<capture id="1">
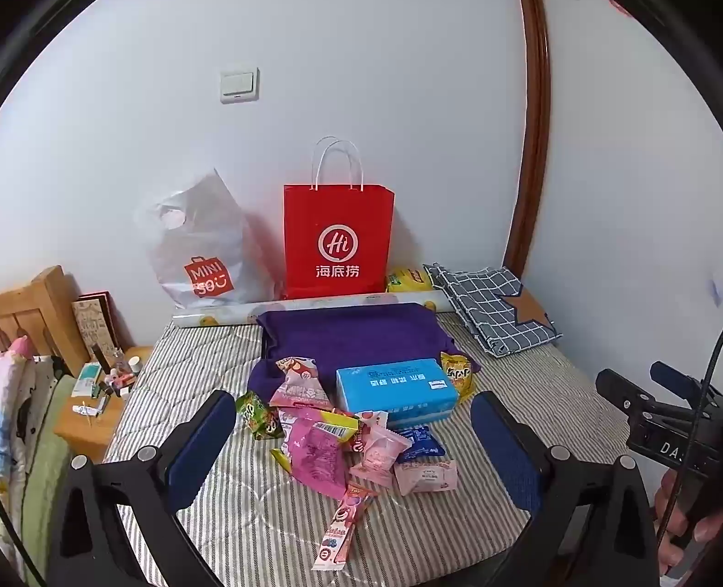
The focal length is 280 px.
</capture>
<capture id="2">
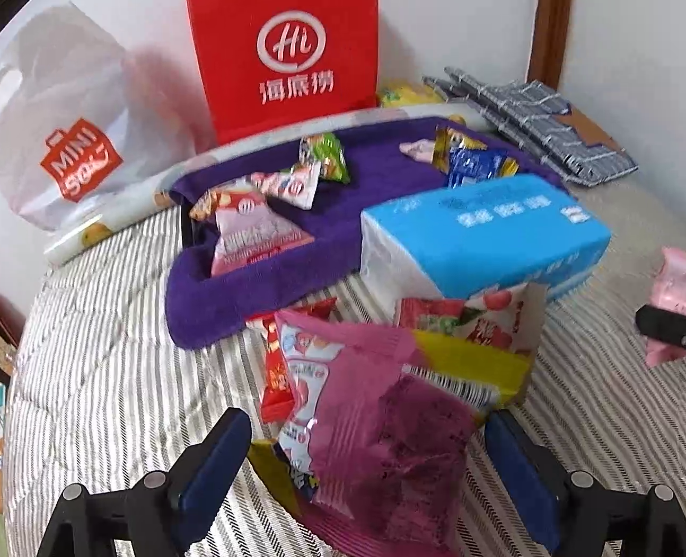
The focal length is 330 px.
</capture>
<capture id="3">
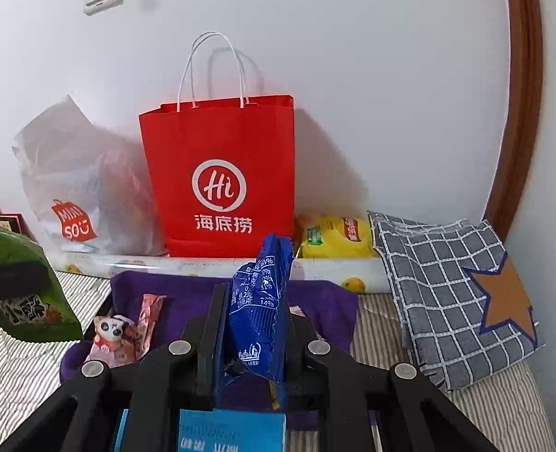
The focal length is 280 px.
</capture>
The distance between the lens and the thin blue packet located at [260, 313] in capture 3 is 8.5 centimeters.
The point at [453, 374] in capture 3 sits 26.3 centimeters from the camera.
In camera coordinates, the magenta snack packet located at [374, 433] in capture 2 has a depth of 8.8 centimeters.
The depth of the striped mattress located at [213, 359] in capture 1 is 45.7 centimeters.
